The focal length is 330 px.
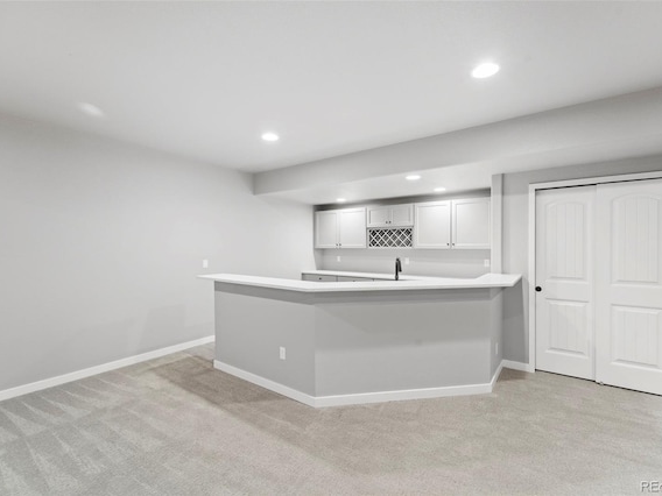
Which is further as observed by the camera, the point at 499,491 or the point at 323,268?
the point at 323,268

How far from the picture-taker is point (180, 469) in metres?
2.05

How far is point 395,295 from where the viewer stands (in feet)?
9.47

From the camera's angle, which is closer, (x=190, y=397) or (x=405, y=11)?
(x=405, y=11)

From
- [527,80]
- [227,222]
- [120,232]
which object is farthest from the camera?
[227,222]

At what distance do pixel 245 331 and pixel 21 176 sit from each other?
8.29 ft

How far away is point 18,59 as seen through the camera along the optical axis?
2.19m

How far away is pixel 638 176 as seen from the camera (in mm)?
2969

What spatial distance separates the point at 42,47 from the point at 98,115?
111 centimetres

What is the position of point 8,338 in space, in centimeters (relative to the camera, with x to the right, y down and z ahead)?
(-293, 82, 309)

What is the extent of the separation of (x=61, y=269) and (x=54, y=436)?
65.5 inches

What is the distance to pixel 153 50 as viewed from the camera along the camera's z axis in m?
2.05

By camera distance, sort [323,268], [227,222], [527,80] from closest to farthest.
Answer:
1. [527,80]
2. [227,222]
3. [323,268]

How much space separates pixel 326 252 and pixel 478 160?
4046mm

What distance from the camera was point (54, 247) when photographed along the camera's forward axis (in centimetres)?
337

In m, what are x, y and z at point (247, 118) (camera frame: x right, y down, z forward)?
(-0.77, -1.21, 3.08)

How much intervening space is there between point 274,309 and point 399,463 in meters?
1.63

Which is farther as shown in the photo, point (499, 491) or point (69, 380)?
point (69, 380)

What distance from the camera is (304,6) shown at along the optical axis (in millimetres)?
1648

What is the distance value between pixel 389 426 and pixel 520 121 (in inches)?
112

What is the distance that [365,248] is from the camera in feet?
20.2

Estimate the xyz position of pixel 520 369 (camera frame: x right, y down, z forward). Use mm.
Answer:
(2119, 1359, 3575)

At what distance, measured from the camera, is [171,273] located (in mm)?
4333
